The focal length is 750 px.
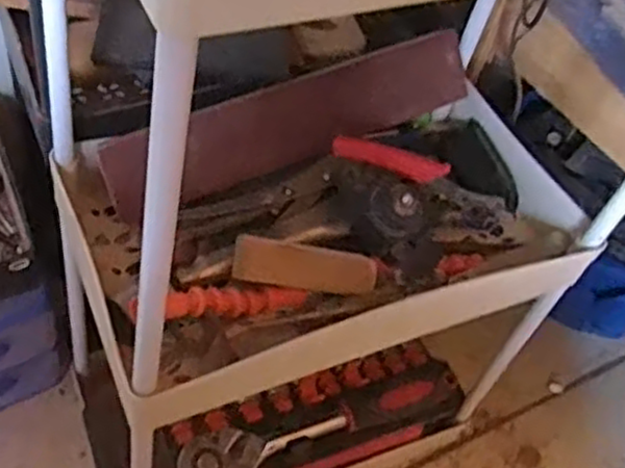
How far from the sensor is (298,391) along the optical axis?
63.5cm

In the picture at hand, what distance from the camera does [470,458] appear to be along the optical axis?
2.351 ft

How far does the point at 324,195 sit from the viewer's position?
498mm

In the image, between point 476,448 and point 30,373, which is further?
point 476,448

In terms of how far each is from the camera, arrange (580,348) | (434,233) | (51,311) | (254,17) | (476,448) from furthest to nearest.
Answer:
(580,348) > (476,448) > (51,311) > (434,233) > (254,17)

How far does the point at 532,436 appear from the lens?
73.9 centimetres

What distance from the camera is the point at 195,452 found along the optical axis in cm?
57.1

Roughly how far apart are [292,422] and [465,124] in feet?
0.889

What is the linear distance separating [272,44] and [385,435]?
340mm

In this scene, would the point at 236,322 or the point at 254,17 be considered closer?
the point at 254,17

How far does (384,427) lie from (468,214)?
207 millimetres

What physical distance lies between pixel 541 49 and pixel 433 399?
303 millimetres

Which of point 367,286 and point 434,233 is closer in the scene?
point 367,286

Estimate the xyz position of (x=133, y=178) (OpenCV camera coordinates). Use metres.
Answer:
(-0.113, -0.035, 0.468)

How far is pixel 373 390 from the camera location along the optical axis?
0.637 m

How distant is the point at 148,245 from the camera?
281 millimetres

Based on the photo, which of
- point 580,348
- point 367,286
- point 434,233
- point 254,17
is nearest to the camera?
point 254,17

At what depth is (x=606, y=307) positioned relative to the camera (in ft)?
2.577

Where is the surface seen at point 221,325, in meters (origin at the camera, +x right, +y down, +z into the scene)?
(-0.054, 0.053, 0.443)

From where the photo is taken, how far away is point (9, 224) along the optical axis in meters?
0.596

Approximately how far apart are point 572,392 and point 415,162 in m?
0.390

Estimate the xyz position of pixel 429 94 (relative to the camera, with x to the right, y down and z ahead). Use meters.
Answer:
(0.081, -0.097, 0.524)

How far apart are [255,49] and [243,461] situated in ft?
0.997
